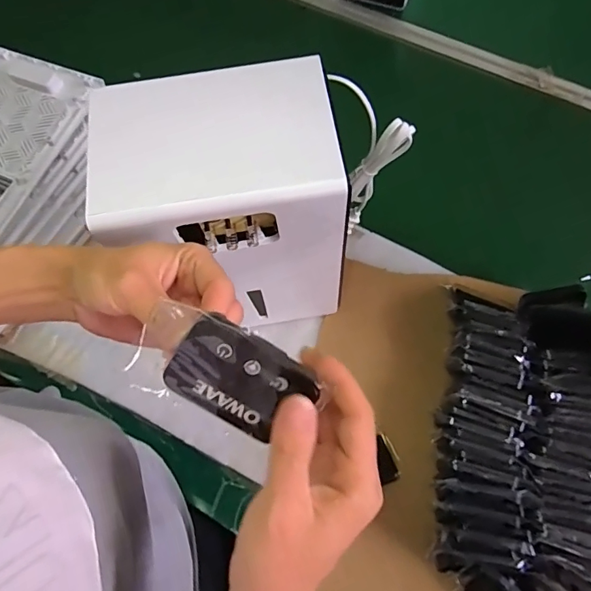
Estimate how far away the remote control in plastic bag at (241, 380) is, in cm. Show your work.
Opposite edges: (155, 310), (317, 403)
Physical span ≈ 11.3 cm
Span in pixels = √((317 − 155)² + (403 − 310)²) = 187 px
Focal length ≈ 470 px
Depth = focal length × physical span / span in pixels = 470 × 11.3 / 187 = 28.4 cm
